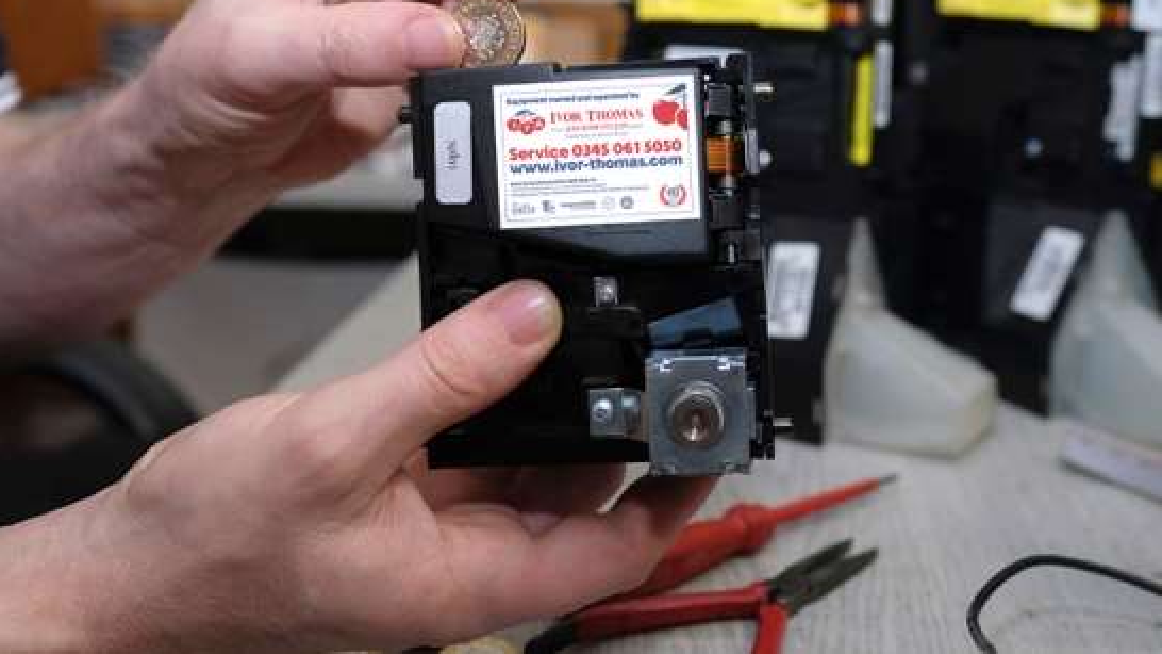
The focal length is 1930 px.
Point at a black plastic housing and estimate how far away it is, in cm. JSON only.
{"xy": [584, 258], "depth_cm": 59.4}
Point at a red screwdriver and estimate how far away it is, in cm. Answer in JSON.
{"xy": [739, 535], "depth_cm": 69.2}
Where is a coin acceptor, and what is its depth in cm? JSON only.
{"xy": [605, 254], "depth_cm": 59.2}
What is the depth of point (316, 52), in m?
0.683
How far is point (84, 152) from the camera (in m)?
0.847
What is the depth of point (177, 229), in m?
0.867
